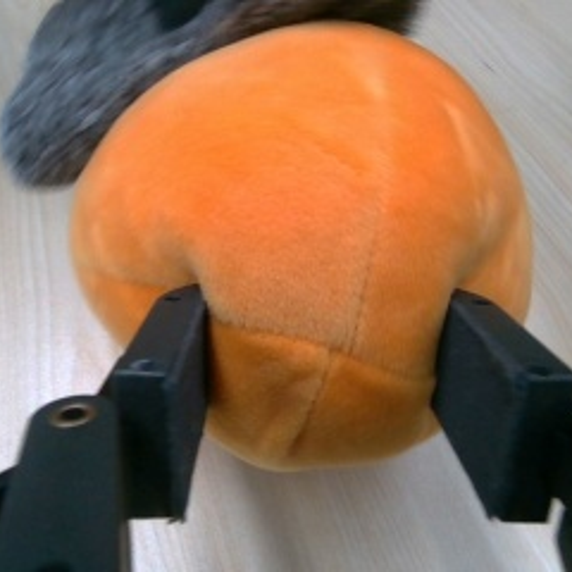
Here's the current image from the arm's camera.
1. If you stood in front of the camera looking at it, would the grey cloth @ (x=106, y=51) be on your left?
No
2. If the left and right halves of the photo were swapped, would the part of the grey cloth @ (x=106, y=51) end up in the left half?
No
